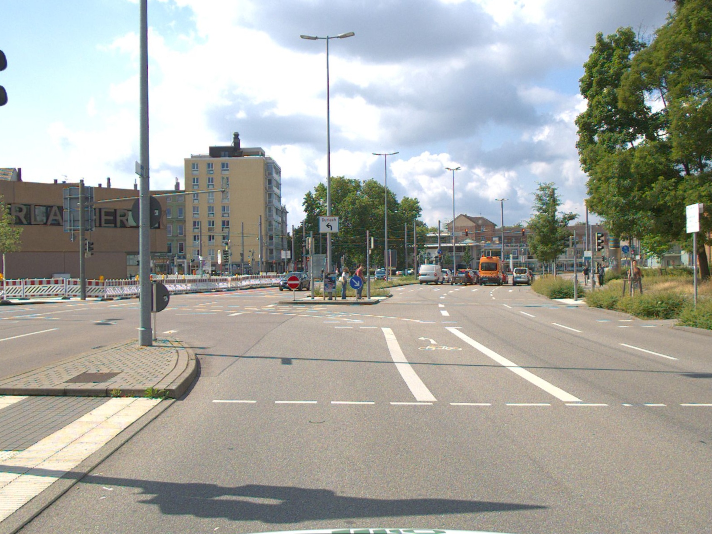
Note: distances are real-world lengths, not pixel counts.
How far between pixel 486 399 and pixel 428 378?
1.59 meters

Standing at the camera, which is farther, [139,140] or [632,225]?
[632,225]

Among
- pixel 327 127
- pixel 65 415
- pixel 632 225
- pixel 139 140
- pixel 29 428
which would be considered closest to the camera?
pixel 29 428

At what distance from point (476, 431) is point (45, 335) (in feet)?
41.6

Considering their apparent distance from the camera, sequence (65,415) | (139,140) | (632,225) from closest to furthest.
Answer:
(65,415) → (139,140) → (632,225)

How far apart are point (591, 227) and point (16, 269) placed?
126 ft

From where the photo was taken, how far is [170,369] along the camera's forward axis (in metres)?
10.3

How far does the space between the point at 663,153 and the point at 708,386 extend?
34.3 metres

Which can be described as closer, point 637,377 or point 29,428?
point 29,428

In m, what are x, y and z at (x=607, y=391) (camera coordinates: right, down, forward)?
(3.35, 1.58, 9.61)

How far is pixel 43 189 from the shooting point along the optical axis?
5121cm

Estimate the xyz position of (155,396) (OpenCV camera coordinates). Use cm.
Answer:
(-239, 147, 853)

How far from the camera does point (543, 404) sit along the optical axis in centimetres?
867

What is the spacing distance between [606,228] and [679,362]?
49.1 ft

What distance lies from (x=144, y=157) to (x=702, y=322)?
15.0m

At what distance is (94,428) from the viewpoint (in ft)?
22.6

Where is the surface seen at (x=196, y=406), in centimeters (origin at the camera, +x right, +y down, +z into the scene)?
(-183, 152, 824)

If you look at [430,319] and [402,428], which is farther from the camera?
[430,319]

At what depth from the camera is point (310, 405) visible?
27.0 ft

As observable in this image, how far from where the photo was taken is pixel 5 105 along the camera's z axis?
5.69 meters

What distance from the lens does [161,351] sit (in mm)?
12639

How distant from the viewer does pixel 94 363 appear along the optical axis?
10931 millimetres

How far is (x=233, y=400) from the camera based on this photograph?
28.4 ft
